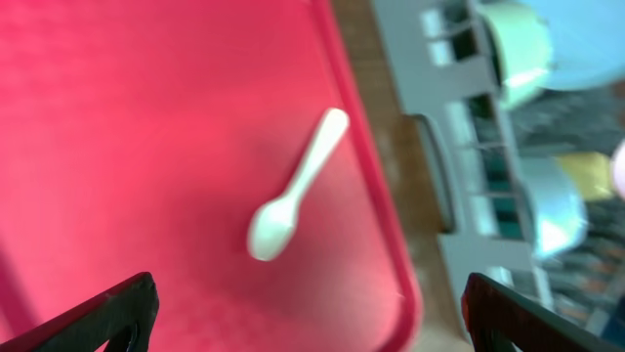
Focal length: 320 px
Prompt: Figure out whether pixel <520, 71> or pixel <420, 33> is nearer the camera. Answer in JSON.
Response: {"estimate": "pixel <520, 71>"}

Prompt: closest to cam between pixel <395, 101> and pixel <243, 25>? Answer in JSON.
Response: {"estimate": "pixel <243, 25>"}

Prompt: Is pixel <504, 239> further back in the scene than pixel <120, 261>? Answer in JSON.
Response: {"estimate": true}

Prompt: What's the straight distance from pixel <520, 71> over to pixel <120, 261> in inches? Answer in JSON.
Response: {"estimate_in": 13.9}

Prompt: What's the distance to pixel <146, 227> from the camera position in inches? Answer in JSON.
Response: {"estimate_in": 8.7}

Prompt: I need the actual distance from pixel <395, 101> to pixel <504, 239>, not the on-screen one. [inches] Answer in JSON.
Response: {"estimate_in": 7.3}

